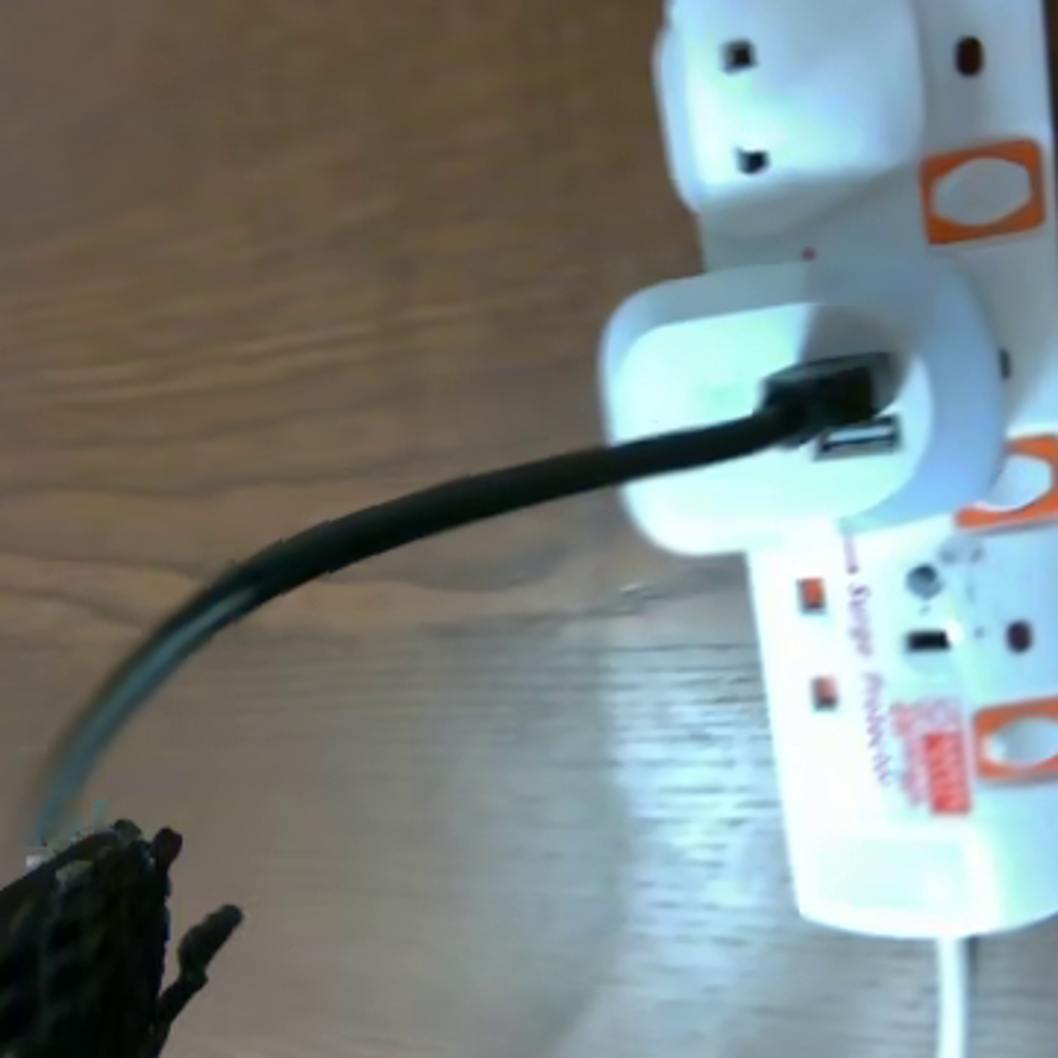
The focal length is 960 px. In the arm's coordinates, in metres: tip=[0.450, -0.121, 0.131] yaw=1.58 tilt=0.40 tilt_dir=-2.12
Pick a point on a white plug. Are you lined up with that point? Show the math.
White plug: pixel (792, 74)
Where the gripper would land: (790, 577)
Error right in the picture ≈ -0.002 m
Error up in the picture ≈ 0.096 m
Picture right, in the arm's axes = (cos(yaw), sin(yaw)) = (cos(1.58), sin(1.58)) = (-0.009, 1.000)
Picture up, in the arm's axes = (-sin(yaw), cos(yaw)) = (-1.000, -0.009)
Move = error right × picture right + error up × picture up = -0.002 × (-0.009, 1.000) + 0.096 × (-1.000, -0.009) = (-0.096, -0.003) m
Target = tip + move = (0.450, -0.121) + (-0.096, -0.003) = (0.354, -0.124) m
Distance to move = √((-0.096)² + (-0.003)²) = 0.096 m
Lined up (within 0.02 m)? 0.096 ≥ 0.02, so no
